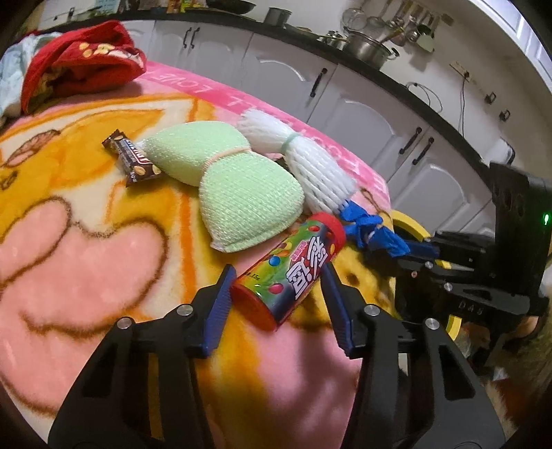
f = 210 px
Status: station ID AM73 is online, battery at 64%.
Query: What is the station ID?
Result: AM73
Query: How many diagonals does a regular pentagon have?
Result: A regular pentagon has five diagonals.
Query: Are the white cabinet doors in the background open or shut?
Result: Shut
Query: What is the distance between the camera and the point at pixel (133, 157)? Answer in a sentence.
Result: The image puts the point at pixel (133, 157) at a depth of 13.0 cm.
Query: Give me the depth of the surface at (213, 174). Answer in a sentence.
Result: The z-distance from the camera to the surface at (213, 174) is 12.6 cm.
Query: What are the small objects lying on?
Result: A pink and yellow patterned cloth
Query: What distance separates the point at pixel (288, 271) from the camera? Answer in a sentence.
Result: The point at pixel (288, 271) sits 10.7 cm from the camera.
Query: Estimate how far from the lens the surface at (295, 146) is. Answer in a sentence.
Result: In camera coordinates, the surface at (295, 146) has a depth of 16.9 cm.
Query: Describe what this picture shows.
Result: A black gripper with red tips reaches towards a group of small objects, including a pale green ridged one and a red and dark one, with a kitchen in the background.
